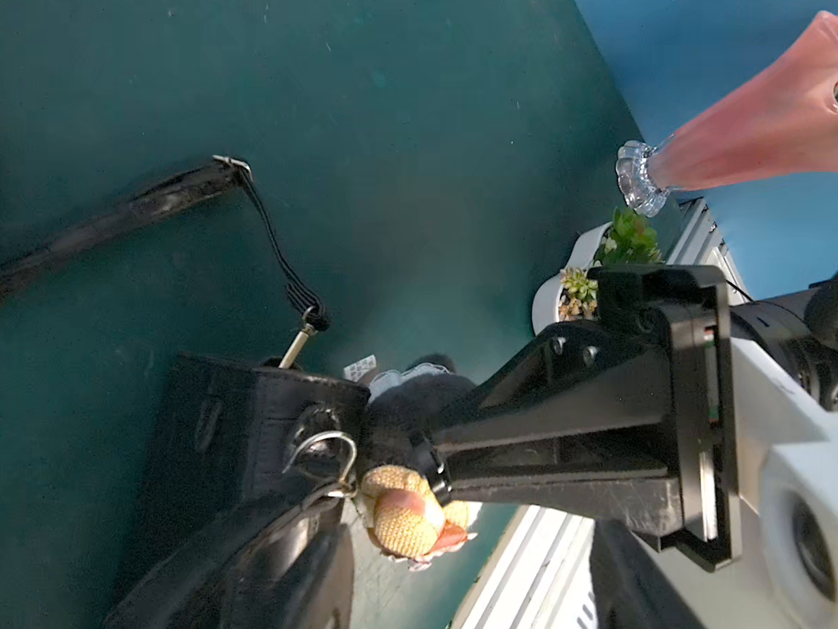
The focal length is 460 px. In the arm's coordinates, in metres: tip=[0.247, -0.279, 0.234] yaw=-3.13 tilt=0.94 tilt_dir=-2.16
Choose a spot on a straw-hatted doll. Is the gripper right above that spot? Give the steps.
Straw-hatted doll: pixel (407, 517)
Going straight down, the gripper lands at: (328, 461)
Offset right in the picture: about 0.018 m
Offset up in the picture: about -0.015 m
Picture right, in the arm's axes = (cos(yaw), sin(yaw)) = (cos(-3.13), sin(-3.13)) = (-1.000, -0.012)
Picture up, in the arm's axes = (-sin(yaw), cos(yaw)) = (0.012, -1.000)
Move = offset right * picture right + offset up * picture up = 0.018 * (-1.000, -0.012) + (-0.015) * (0.012, -1.000) = (-0.018, 0.015) m
New position = tip + move = (0.247, -0.279) + (-0.018, 0.015) = (0.229, -0.264) m
Distance to move = sqrt((-0.018)^2 + 0.015^2) = 0.023 m
Lined up (within 0.02 m)? 0.023 >= 0.02, so no
